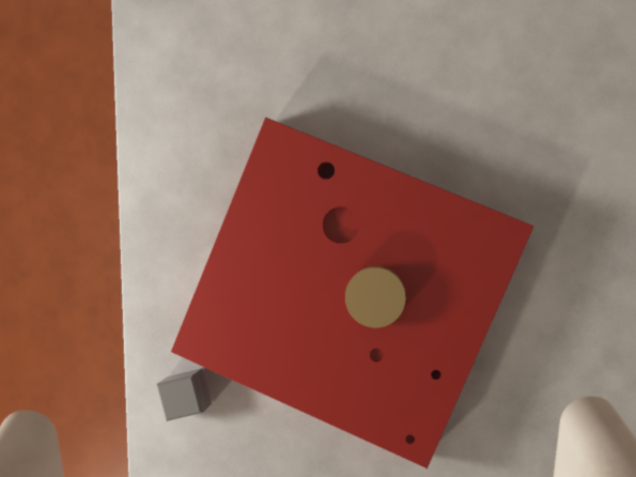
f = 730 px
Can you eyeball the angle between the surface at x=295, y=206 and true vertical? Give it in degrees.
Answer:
90
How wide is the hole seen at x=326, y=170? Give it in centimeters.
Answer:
1.2
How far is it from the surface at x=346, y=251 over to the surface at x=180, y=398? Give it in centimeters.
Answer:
15.5
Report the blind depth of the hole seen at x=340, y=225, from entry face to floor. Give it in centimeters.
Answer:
0.6
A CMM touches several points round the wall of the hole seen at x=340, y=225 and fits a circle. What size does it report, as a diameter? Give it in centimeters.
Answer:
2.5
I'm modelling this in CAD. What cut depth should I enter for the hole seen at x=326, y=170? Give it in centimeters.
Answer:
2.2
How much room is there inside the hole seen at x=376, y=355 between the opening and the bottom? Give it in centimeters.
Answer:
0.3
